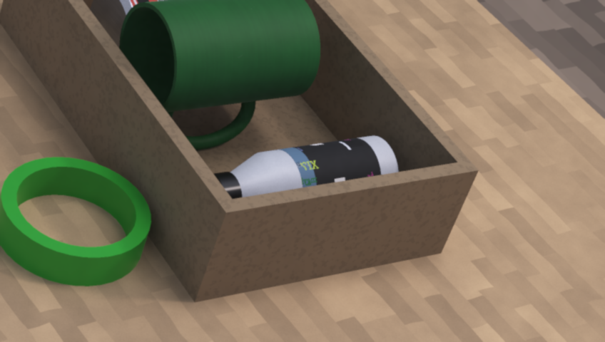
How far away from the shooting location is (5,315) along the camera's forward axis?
105.8 cm

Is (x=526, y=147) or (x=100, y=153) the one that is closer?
(x=100, y=153)

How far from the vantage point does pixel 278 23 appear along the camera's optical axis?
3.919ft

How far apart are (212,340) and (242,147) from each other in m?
0.199

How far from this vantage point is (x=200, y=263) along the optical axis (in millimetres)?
1105

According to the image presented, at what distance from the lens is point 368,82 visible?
1.255 m

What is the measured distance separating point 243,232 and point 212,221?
2.2 centimetres

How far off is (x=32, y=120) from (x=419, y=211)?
26.9 cm

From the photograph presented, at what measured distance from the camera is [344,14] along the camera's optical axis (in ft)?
4.722

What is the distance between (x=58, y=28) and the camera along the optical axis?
121.8 cm

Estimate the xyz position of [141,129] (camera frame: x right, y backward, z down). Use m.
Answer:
(-0.103, -1.143, -0.027)

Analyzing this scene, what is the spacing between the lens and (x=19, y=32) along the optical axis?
126.6cm

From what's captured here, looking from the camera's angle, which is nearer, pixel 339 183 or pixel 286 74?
pixel 339 183

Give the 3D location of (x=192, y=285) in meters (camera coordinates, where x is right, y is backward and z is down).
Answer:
(-0.069, -1.116, 0.071)

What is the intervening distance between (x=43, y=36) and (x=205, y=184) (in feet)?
0.706

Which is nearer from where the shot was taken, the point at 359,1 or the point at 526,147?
the point at 526,147

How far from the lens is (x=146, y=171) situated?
3.754ft
